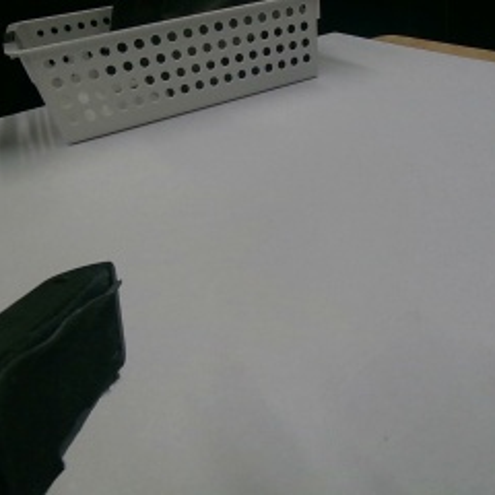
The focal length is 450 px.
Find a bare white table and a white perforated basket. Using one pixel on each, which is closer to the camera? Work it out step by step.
Bare white table: at (401, 238), depth ≈ 23.7 cm
White perforated basket: at (174, 62), depth ≈ 40.3 cm
Depths: 23.7 < 40.3
Closer: bare white table
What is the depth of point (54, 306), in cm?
7.0
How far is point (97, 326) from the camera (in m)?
0.08
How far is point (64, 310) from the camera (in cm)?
7.0
